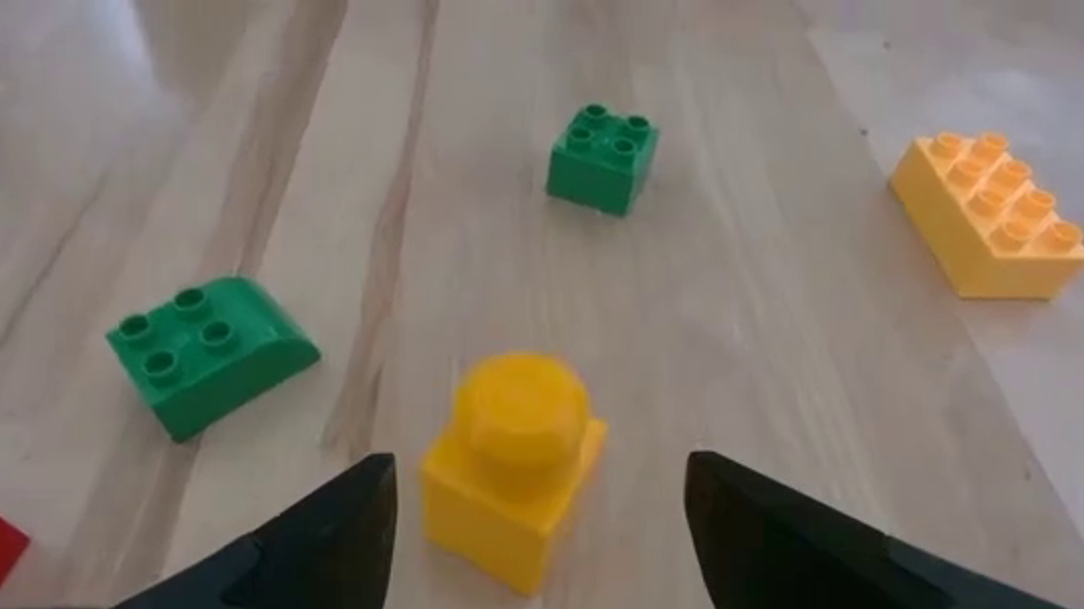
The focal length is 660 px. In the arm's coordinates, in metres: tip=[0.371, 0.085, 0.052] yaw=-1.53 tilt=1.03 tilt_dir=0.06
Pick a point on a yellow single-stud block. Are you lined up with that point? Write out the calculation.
Yellow single-stud block: at (510, 456)
Spot straight below the gripper: (538, 493)
Error right in the picture ≈ -0.005 m
Error up in the picture ≈ 0.002 m
Picture right, in the arm's axes = (cos(yaw), sin(yaw)) = (cos(-1.53), sin(-1.53)) = (0.041, -0.999)
Picture up, in the arm's axes = (-sin(yaw), cos(yaw)) = (0.999, 0.041)
Move = error right · picture right + error up · picture up = -0.005 · (0.041, -0.999) + 0.002 · (0.999, 0.041) = (0.002, 0.005) m
Target = tip + move = (0.371, 0.085) + (0.002, 0.005) = (0.373, 0.090) m
Distance to move = √(0.002² + 0.005²) = 0.005 m
Lined up (within 0.02 m)? 0.005 < 0.02, so yes
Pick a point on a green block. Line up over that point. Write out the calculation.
Green block: at (216, 345)
Spot straight below the gripper: (538, 493)
Error right in the picture ≈ -0.076 m
Error up in the picture ≈ 0.051 m
Picture right, in the arm's axes = (cos(yaw), sin(yaw)) = (cos(-1.53), sin(-1.53)) = (0.041, -0.999)
Picture up, in the arm's axes = (-sin(yaw), cos(yaw)) = (0.999, 0.041)
Move = error right · picture right + error up · picture up = -0.076 · (0.041, -0.999) + 0.051 · (0.999, 0.041) = (0.048, 0.078) m
Target = tip + move = (0.371, 0.085) + (0.048, 0.078) = (0.419, 0.163) m
Distance to move = √(0.048² + 0.078²) = 0.092 m
Already lined up (within 0.02 m)? 0.092 ≥ 0.02, so no
